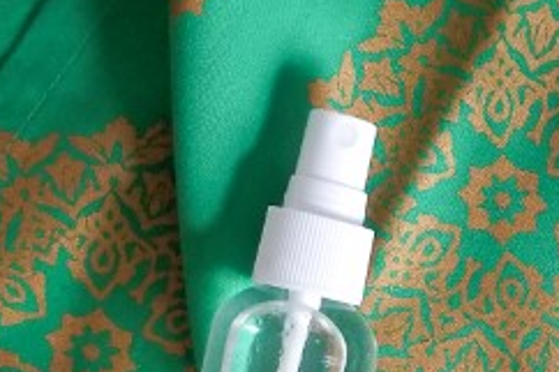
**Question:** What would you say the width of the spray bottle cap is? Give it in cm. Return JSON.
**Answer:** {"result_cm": 2.2}

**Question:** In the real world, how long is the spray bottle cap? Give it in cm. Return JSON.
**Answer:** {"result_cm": 3.9}

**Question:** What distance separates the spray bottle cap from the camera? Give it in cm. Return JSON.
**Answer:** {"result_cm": 50.1}

